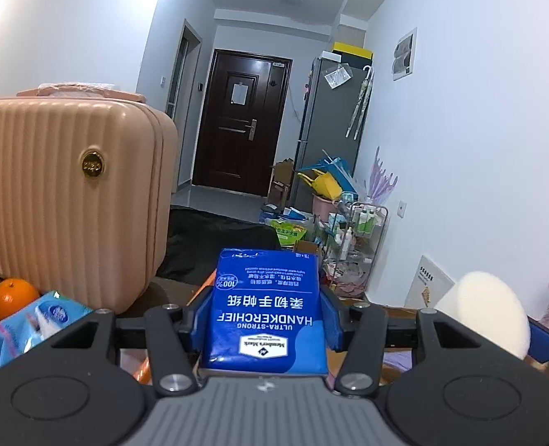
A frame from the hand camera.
- farther item, pixel (241, 207) vs pixel (342, 187): pixel (241, 207)
- farther item, pixel (275, 38) vs pixel (185, 264): pixel (275, 38)
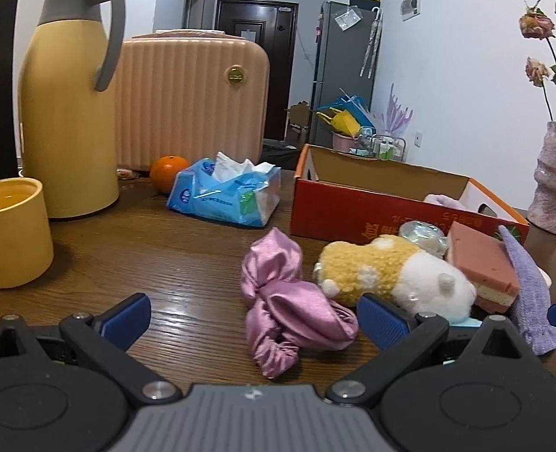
- farther item, pixel (284, 39) vs pixel (122, 203): pixel (284, 39)
- farther item, pixel (125, 268) vs pixel (509, 147): pixel (509, 147)
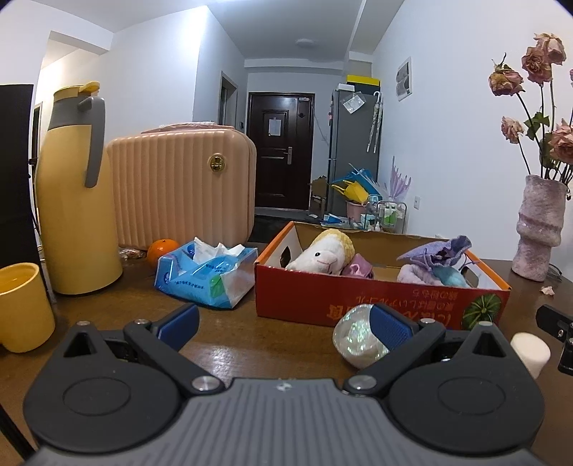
- farther item, pixel (168, 245) vs pixel (426, 171): pixel (426, 171)
- farther item, pixel (69, 344) vs pixel (314, 118): pixel (314, 118)
